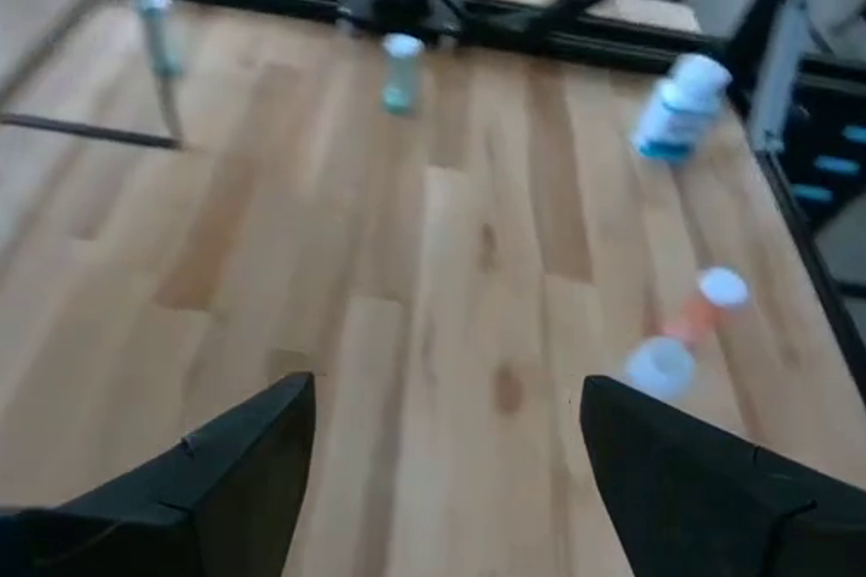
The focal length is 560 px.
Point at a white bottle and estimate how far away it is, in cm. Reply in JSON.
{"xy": [686, 100], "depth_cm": 46.1}
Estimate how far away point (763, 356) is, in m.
0.393
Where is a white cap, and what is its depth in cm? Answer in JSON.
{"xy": [724, 289], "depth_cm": 34.3}
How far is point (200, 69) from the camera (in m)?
0.508
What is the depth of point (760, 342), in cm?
40.0
